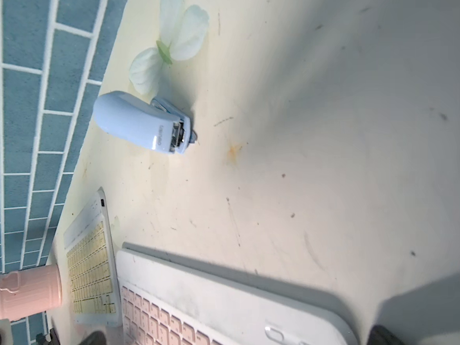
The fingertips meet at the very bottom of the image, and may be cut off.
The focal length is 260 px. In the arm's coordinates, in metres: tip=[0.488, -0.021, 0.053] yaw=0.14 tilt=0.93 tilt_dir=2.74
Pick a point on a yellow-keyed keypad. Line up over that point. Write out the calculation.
Yellow-keyed keypad: pixel (93, 266)
Going straight down, the gripper lands at: (292, 308)
Error right in the picture ≈ -0.327 m
Error up in the picture ≈ -0.063 m (measured parallel to the ground, though from here the point appears above the landing spot)
Picture right, in the arm's axes = (cos(yaw), sin(yaw)) = (cos(0.14), sin(0.14)) = (0.990, 0.140)
Picture up, in the arm's axes = (-sin(yaw), cos(yaw)) = (-0.140, 0.990)
Move = error right × picture right + error up × picture up = -0.327 × (0.990, 0.140) + (-0.063) × (-0.140, 0.990) = (-0.315, -0.108) m
New position = tip + move = (0.488, -0.021) + (-0.315, -0.108) = (0.173, -0.129) m
Length of the move = √((-0.315)² + (-0.108)²) = 0.333 m
Already lined up (within 0.02 m)? 0.333 ≥ 0.02, so no
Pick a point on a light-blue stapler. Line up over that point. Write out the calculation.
Light-blue stapler: pixel (142, 124)
Going straight down, the gripper lands at: (292, 308)
Error right in the picture ≈ -0.087 m
Error up in the picture ≈ 0.083 m
Picture right, in the arm's axes = (cos(yaw), sin(yaw)) = (cos(0.14), sin(0.14)) = (0.990, 0.140)
Picture up, in the arm's axes = (-sin(yaw), cos(yaw)) = (-0.140, 0.990)
Move = error right × picture right + error up × picture up = -0.087 × (0.990, 0.140) + 0.083 × (-0.140, 0.990) = (-0.098, 0.070) m
New position = tip + move = (0.488, -0.021) + (-0.098, 0.070) = (0.390, 0.049) m
Length of the move = √((-0.098)² + 0.070²) = 0.120 m
Already lined up (within 0.02 m)? 0.120 ≥ 0.02, so no
